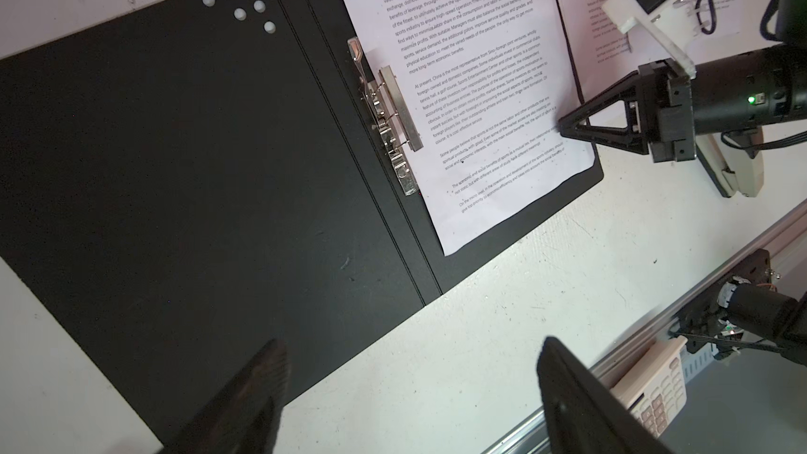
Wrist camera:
For the next grasp on the shiny metal clip, shift left or shift right? Tell me briefly. Answer: Going by the photo, left.
The files: lateral and vertical shift needed to align the TCP? (in centimetres) Tell me briefly. Answer: 7 centimetres to the right and 5 centimetres up.
Fingertips to the folder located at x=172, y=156: how far? (in centimetres) Tell me briefly. Answer: Estimated at 23 centimetres.
